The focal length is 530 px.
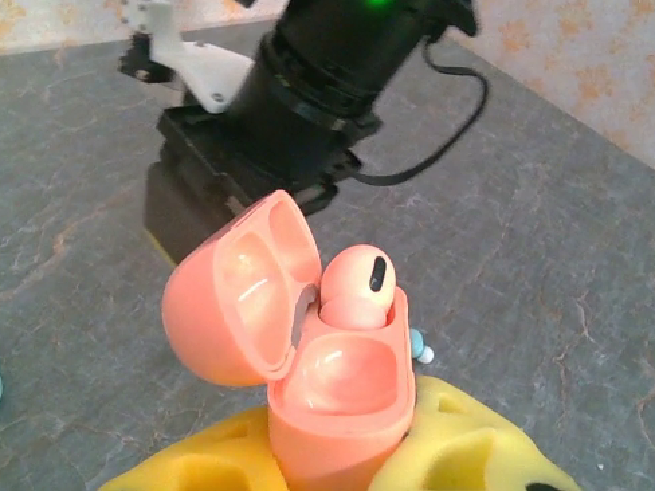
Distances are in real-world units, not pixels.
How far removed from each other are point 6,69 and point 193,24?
0.237 meters

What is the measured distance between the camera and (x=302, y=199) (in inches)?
10.28

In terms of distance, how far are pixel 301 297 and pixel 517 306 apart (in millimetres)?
385

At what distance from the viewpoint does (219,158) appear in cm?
23.4

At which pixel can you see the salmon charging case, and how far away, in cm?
(337, 396), 8.1 cm

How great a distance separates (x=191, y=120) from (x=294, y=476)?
0.199m

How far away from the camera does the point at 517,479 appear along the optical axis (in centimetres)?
6.3

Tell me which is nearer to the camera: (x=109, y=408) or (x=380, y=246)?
(x=109, y=408)

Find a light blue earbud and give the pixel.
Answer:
[418, 346]

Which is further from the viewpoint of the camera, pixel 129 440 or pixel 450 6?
pixel 129 440

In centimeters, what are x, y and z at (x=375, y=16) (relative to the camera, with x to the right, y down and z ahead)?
(1.8, -8.6, 19.6)

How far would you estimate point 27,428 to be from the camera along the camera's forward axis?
0.970 ft

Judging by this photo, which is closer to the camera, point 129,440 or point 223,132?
point 223,132

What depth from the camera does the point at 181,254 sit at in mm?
268

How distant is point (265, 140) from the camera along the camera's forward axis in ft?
0.781

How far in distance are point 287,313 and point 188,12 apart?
662 mm

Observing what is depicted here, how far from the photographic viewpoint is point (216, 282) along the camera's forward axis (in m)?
0.068

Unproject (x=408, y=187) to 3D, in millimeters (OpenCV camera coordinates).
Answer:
(81, -58, 525)

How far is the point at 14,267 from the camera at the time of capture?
0.365 m
